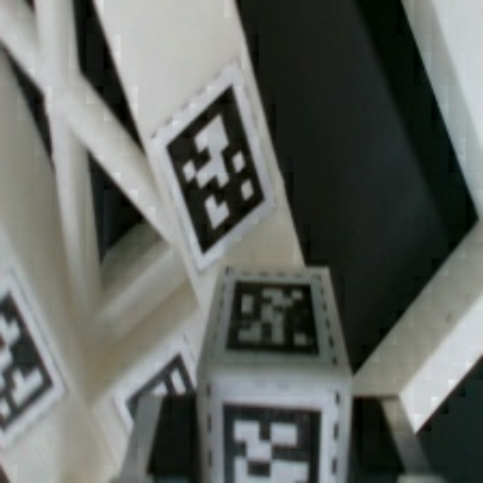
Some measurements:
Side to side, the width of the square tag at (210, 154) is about 26 millimeters.
